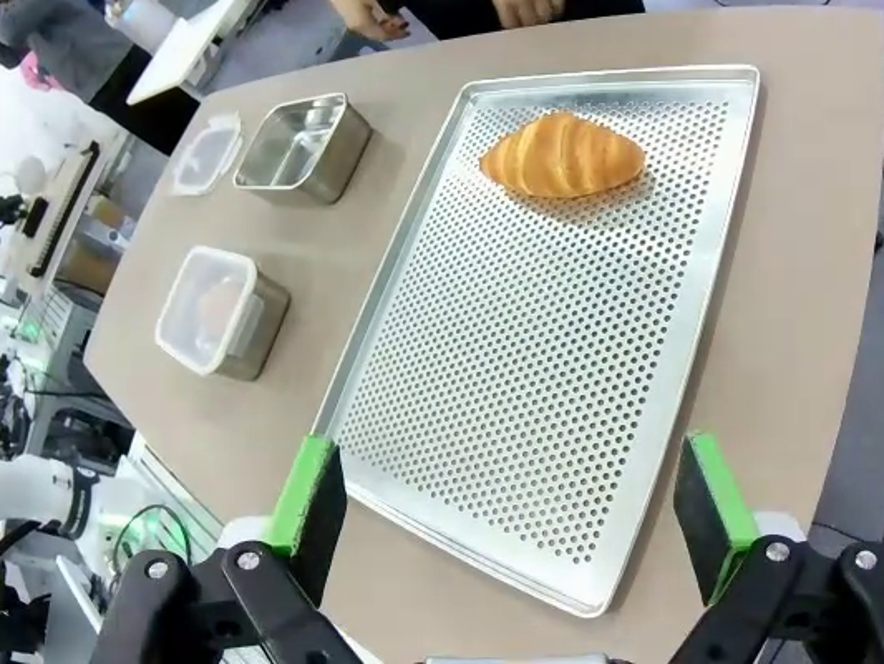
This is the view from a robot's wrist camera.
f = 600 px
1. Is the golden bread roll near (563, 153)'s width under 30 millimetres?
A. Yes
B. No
B
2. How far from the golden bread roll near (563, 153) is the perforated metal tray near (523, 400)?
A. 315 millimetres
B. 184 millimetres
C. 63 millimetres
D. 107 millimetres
B
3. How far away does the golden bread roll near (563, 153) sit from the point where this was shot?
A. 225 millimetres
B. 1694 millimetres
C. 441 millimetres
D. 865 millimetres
C
